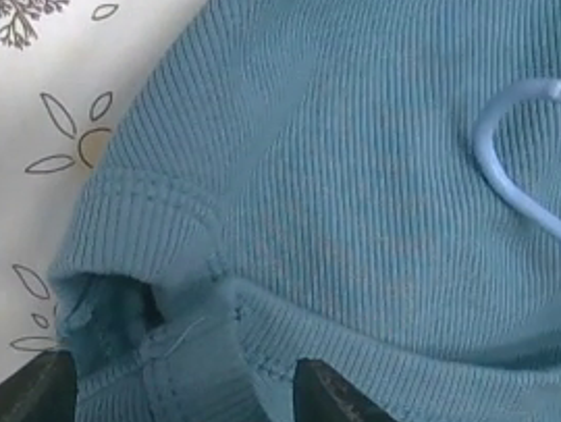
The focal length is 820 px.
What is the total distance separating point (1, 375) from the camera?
0.18 m

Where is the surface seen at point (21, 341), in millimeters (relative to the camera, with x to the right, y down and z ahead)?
(-58, 29, 177)

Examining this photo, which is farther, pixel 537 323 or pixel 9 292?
pixel 537 323

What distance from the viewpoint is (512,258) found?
0.619ft

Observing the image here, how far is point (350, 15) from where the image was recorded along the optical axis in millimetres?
166

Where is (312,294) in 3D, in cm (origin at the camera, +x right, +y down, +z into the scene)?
(0.7, 1.8, 17.4)

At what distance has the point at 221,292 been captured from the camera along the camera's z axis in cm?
15.9

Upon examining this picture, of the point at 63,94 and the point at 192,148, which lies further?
the point at 63,94

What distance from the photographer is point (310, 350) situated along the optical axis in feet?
0.57

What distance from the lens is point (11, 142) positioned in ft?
0.56

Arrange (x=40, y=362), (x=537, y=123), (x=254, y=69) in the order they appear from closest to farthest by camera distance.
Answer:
(x=40, y=362)
(x=254, y=69)
(x=537, y=123)

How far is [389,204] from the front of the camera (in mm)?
176

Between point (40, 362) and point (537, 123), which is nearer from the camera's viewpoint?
point (40, 362)

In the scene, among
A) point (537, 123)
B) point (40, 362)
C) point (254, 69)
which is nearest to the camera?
point (40, 362)

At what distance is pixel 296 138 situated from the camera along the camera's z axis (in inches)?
6.64

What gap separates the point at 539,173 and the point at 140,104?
3.56 inches

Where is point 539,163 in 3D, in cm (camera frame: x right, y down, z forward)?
(5.6, -1.0, 18.5)

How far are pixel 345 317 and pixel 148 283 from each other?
0.05 m

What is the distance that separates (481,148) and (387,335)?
44mm

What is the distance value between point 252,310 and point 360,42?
0.191 feet

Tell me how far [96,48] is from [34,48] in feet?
0.04

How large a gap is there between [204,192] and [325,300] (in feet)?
0.13

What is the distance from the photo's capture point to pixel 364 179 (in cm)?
17.4
